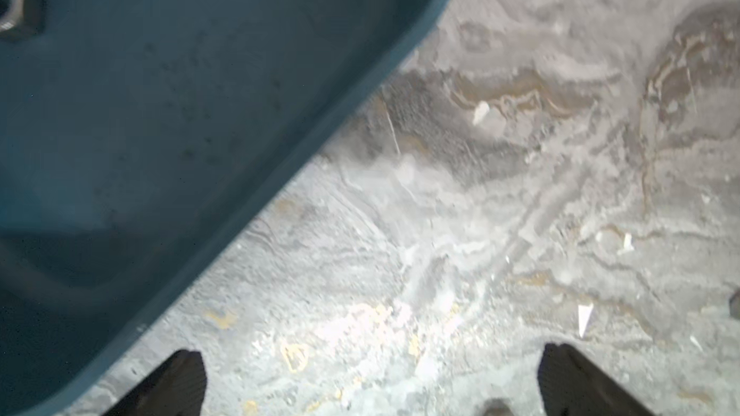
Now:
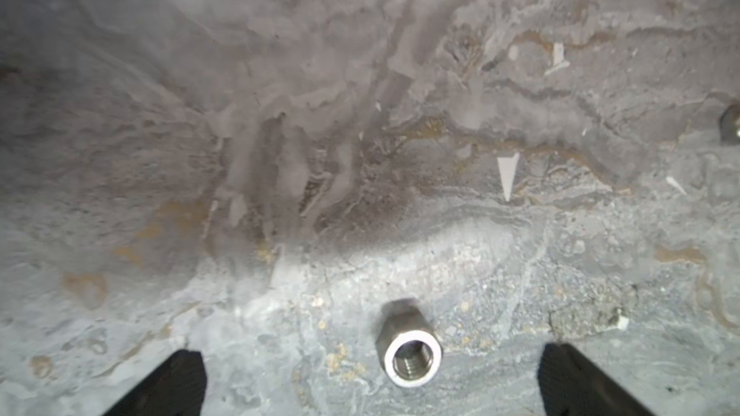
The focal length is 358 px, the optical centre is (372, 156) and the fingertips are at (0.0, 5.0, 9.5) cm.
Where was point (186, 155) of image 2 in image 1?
[380, 273]
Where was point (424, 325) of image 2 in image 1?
out of view
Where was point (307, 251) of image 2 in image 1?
[442, 352]
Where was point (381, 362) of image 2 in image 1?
out of view
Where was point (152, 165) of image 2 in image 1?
[357, 277]
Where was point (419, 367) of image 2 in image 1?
out of view
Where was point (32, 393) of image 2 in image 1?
out of view
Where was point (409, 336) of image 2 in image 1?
out of view
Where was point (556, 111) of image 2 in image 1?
[621, 279]
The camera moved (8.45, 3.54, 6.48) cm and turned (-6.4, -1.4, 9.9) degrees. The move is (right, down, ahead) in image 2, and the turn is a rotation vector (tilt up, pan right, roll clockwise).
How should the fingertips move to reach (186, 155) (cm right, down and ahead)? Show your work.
In image 1: (380, 273)
Lens distortion: small
Without the rotation = (380, 273) rotated by (6.4, 1.4, -9.9) degrees = (404, 227)
Disparity in x = 404 - 186 = 218 px
Pixels from centre = 404 - 372 = 32 px
Depth = (focal length × move right - pixels from centre × move ahead) / disparity = (358 × 8.45 - 32 × 6.48) / 218 = (3025.1 - 207.36) / 218 = 2817.74 / 218 = 12.9 cm
Right of the camera = (x - centre x) × depth / focal length = (186 - 372) × 12.9 / 358 = -6.7 cm
Down from the camera = (y - centre y) × depth / focal length = (155 - 156) × 12.9 / 358 = 0.0 cm
From the fingertips = (right, down, depth) - fingertips = (-6.7, 0.0, 12.9) - (0.0, 5.0, 9.5) = (-6.7, -5.0, 3.4) cm
Between the fingers? no
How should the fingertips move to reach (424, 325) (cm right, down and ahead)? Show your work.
In image 1: out of view, so can't triangulate
Depth by eye ≈ 14.7 cm
Right of the camera ≈ 2.2 cm
Down from the camera ≈ 6.5 cm
From the fingertips = (right, down, depth) - fingertips = (2.2, 6.5, 14.7) - (0.0, 5.0, 9.5) = (2.2, 1.5, 5.2) cm
Between the fingers? no
